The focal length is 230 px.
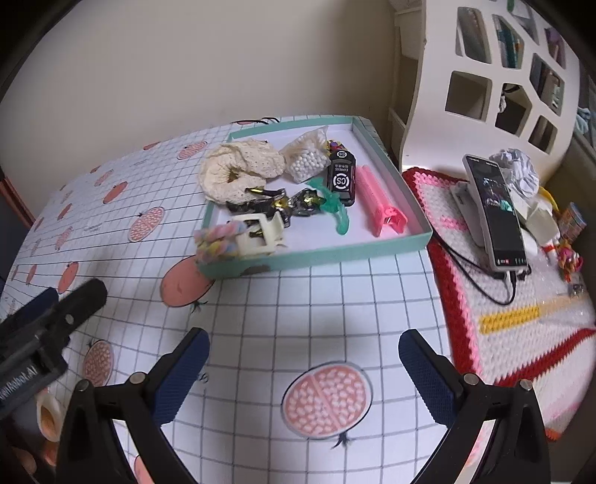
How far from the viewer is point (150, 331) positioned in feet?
0.628

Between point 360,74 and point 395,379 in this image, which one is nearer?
point 395,379

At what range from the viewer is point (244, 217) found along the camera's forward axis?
0.221 metres

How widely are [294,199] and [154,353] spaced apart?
0.699 feet

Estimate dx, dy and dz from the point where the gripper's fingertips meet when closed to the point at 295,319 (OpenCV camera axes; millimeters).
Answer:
(-7, 13, 65)

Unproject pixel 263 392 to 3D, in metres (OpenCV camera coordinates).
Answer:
(-0.031, 0.103, 0.160)

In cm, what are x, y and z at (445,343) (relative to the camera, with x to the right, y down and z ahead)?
(12.9, 7.2, 16.9)

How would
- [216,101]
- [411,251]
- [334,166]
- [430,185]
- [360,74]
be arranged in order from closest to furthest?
1. [411,251]
2. [334,166]
3. [430,185]
4. [360,74]
5. [216,101]

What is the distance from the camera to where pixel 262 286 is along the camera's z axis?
21.5 cm

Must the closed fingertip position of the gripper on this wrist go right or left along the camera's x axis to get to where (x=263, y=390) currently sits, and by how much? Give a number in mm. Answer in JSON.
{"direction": "left", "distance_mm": 32}

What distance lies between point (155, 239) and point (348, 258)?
247 mm

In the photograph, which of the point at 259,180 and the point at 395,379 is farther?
the point at 259,180

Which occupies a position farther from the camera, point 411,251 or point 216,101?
point 216,101

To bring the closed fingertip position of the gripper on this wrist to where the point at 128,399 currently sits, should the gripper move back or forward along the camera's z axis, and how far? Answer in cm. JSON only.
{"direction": "back", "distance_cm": 8.2}

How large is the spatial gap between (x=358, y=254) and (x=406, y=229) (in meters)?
0.072

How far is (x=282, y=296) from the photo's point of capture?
0.208 m

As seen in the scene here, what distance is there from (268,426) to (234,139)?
428 mm

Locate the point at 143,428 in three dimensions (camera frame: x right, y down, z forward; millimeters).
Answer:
(-43, 45, 39)

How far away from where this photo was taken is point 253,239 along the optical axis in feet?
0.698

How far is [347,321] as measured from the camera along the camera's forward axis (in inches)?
7.49

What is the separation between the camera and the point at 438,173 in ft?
0.967

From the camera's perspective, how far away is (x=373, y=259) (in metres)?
0.224

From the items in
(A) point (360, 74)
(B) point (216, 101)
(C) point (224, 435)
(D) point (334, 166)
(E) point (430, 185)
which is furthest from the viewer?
(B) point (216, 101)

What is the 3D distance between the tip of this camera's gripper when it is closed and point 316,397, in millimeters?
74

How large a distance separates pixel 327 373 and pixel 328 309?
0.056 m

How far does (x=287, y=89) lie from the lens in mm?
446

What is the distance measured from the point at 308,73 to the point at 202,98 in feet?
0.928
